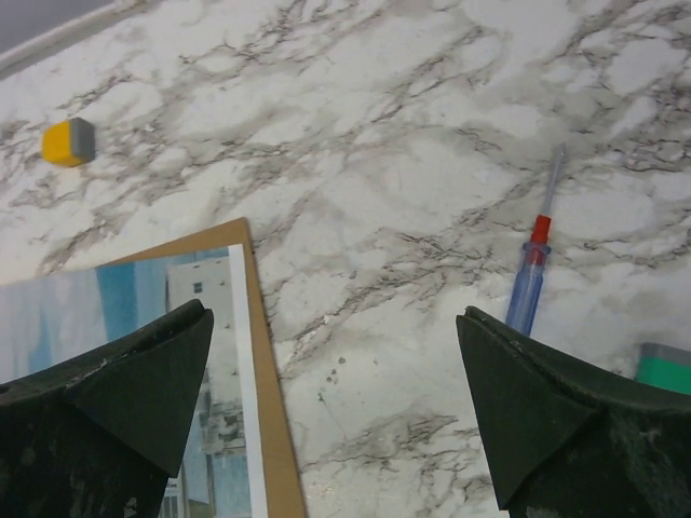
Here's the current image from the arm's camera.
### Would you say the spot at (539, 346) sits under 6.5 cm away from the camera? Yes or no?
No.

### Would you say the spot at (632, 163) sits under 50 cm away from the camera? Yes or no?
Yes.

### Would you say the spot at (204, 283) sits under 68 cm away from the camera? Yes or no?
Yes.

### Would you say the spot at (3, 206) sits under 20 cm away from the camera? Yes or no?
No.

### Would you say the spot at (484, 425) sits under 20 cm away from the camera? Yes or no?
Yes.

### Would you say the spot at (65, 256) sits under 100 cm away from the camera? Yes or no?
Yes.

